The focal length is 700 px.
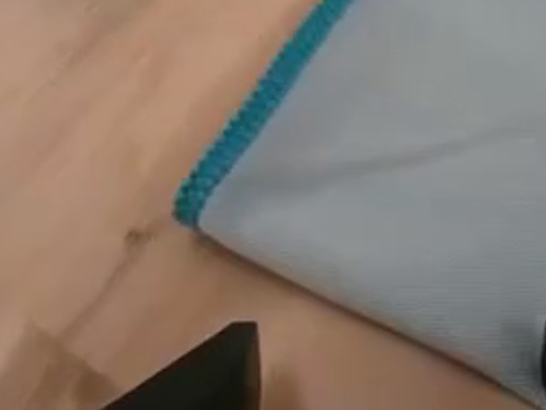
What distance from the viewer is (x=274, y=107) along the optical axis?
141 millimetres

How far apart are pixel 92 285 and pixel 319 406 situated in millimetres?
48

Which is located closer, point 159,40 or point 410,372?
point 410,372

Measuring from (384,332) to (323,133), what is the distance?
4.2cm

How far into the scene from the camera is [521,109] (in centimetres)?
12.9

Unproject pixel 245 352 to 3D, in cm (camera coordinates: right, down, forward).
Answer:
(-0.3, 2.0, 9.5)

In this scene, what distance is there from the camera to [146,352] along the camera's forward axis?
0.400 ft

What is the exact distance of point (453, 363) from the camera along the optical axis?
10.9cm

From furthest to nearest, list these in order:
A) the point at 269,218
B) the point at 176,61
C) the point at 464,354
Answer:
the point at 176,61 > the point at 269,218 > the point at 464,354

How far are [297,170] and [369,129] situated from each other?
0.02m

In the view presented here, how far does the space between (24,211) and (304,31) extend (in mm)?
67

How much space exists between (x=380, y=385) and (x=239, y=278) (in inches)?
1.24

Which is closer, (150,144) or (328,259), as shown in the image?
(328,259)

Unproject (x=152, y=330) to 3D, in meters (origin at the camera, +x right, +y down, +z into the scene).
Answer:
(-0.021, 0.022, 0.123)

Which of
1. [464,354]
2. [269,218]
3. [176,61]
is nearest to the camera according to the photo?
[464,354]

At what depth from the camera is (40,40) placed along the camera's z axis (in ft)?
0.55

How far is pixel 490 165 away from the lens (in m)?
0.12

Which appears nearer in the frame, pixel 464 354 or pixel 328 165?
pixel 464 354

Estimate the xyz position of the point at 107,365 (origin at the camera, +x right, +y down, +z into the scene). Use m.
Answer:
(-0.028, 0.028, 0.122)

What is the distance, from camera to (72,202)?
0.463ft

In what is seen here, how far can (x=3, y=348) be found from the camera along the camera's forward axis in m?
0.13

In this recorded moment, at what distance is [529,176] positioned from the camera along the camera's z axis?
12.1cm

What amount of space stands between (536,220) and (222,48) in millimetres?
75
